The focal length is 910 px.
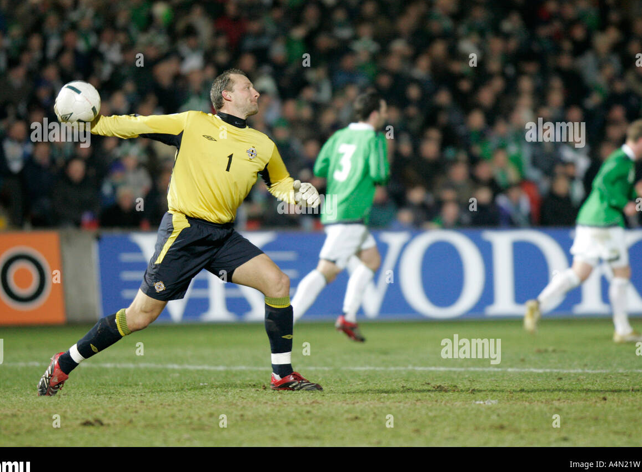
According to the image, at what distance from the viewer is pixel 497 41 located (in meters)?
16.8

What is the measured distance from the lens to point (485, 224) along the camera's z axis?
13507mm

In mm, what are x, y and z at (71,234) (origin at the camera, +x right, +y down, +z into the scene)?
(-3353, -26, 12185)

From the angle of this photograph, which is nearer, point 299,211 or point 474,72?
point 299,211

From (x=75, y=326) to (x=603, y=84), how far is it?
10.8 meters

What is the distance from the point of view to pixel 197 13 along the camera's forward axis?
1530 cm

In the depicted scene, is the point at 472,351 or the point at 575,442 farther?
the point at 472,351

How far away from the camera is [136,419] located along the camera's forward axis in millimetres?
5427

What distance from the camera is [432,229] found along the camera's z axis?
12587 millimetres

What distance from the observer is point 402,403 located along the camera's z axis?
5.92 m

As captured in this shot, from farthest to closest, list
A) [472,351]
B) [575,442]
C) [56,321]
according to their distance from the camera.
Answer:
[56,321], [472,351], [575,442]

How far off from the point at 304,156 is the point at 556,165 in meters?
4.40

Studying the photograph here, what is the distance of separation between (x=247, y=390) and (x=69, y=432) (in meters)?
1.73

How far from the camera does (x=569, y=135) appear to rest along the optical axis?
1596 cm

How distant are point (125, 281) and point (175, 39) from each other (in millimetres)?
5050

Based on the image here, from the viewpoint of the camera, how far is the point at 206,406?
232 inches

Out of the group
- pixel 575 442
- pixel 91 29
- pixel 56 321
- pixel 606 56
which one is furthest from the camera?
pixel 606 56

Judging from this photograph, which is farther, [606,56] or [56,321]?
[606,56]

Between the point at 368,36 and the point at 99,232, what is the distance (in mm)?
6342

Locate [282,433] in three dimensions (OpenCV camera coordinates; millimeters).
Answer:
(-207, 1075, 4949)

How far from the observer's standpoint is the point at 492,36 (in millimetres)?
16999

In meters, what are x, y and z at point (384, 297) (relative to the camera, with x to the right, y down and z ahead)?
(0.87, 0.84, 12.42)

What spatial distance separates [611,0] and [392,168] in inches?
287
